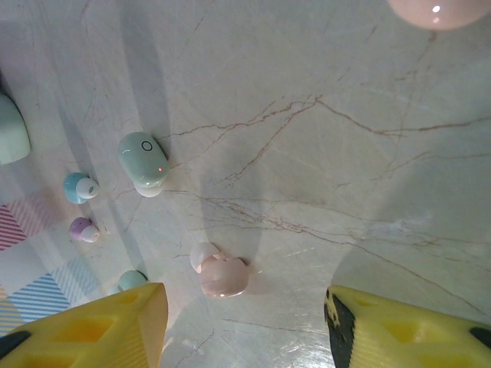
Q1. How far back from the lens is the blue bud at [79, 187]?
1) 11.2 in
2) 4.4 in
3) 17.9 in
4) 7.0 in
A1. 4)

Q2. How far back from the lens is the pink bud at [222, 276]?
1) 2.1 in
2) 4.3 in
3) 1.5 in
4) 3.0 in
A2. 2)

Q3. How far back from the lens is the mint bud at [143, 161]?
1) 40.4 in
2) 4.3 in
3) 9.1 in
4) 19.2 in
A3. 2)

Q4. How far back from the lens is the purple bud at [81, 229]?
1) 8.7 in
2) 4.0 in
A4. 1)

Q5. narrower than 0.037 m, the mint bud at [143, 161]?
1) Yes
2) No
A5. 1)

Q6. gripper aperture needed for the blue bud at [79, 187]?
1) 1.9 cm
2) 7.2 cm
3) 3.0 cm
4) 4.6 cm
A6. 1)

